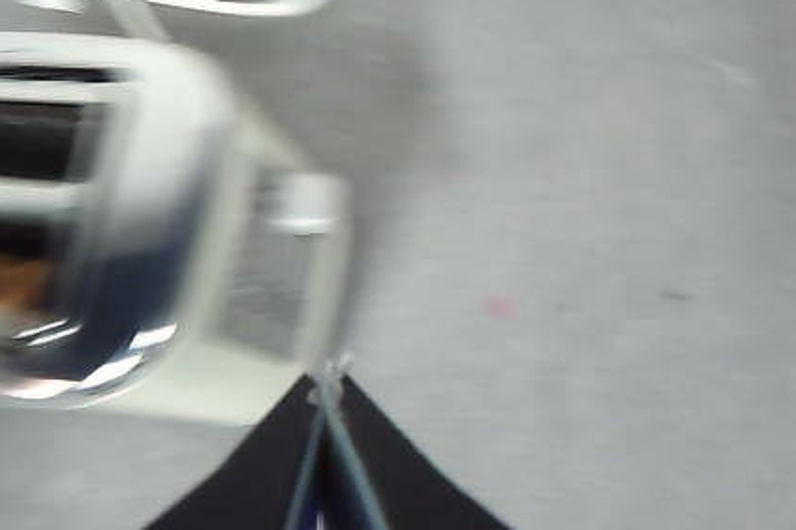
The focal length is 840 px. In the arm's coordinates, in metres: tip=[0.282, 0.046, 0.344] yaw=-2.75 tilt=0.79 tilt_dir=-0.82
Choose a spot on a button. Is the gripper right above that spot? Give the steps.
Button: pixel (306, 202)
Spot straight below the gripper: (550, 498)
Gap right in the image ≈ -0.079 m
Gap up in the image ≈ 0.115 m
Image right, in the arm's axes = (cos(yaw), sin(yaw)) = (cos(-2.75), sin(-2.75)) = (-0.924, -0.382)
Image up, in the arm's axes = (-sin(yaw), cos(yaw)) = (0.382, -0.924)
Move = gap right × image right + gap up × image up = -0.079 × (-0.924, -0.382) + 0.115 × (0.382, -0.924) = (0.117, -0.076) m
New position = tip + move = (0.282, 0.046) + (0.117, -0.076) = (0.399, -0.030) m
Length of the move = √(0.117² + (-0.076)²) = 0.140 m
Lined up (within 0.02 m)? 0.140 ≥ 0.02, so no
